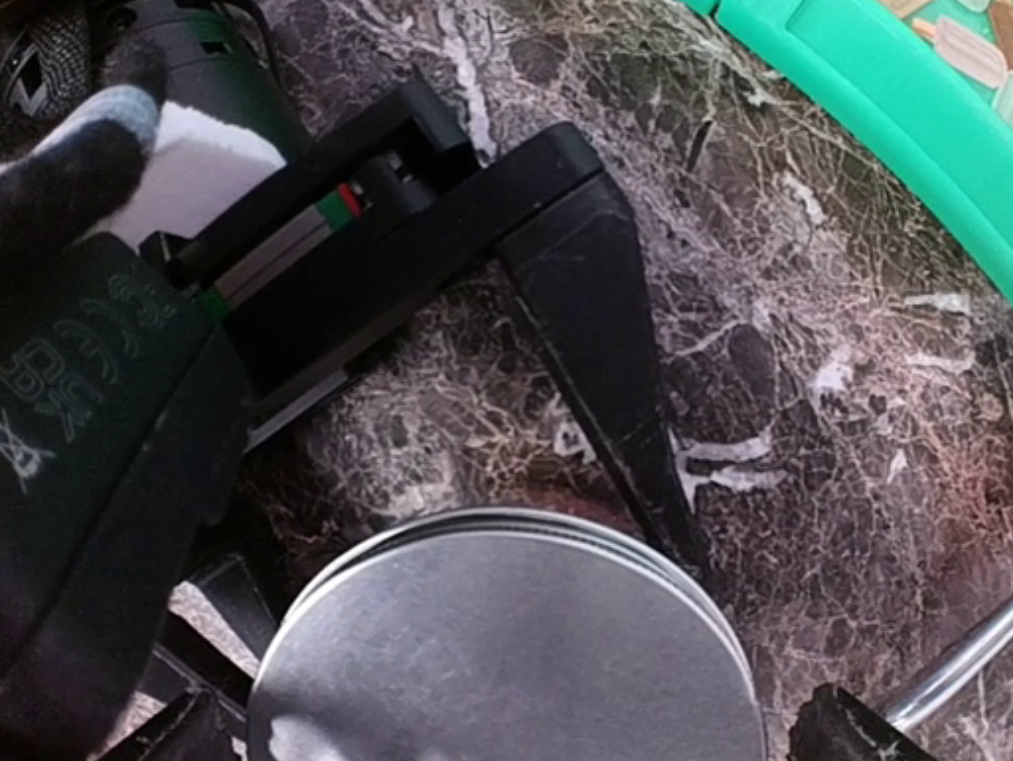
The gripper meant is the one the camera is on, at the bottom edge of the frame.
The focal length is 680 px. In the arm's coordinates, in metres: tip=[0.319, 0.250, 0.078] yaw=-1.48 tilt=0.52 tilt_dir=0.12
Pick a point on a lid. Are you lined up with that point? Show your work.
Lid: at (510, 686)
Spot straight below the gripper: (513, 735)
Offset right in the image: about 0.000 m
Offset up in the image: about 0.009 m
Image right, in the arm's axes = (cos(yaw), sin(yaw)) = (cos(-1.48), sin(-1.48)) = (0.091, -0.996)
Image up, in the arm's axes = (-sin(yaw), cos(yaw)) = (0.996, 0.091)
Move = offset right * image right + offset up * image up = 0.000 * (0.091, -0.996) + 0.009 * (0.996, 0.091) = (0.009, 0.001) m
New position = tip + move = (0.319, 0.250) + (0.009, 0.001) = (0.328, 0.251) m
Distance to move = sqrt(0.009^2 + 0.001^2) = 0.009 m
Lined up (within 0.02 m)? 0.009 < 0.02, so yes
